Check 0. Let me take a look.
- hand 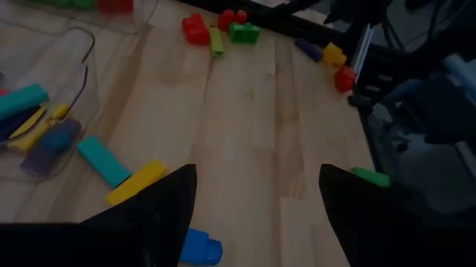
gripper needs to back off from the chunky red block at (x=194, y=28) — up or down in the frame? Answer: down
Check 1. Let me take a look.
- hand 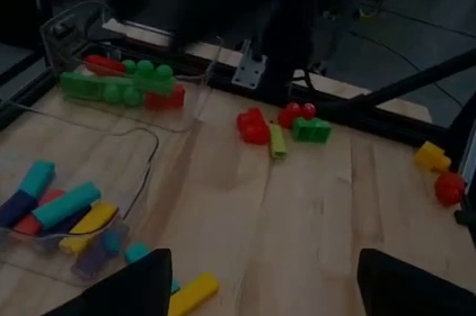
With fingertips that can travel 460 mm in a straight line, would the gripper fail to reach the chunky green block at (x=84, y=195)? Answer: no
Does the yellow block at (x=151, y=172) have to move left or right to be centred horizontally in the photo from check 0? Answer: right
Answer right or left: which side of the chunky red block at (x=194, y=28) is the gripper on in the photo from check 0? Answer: right
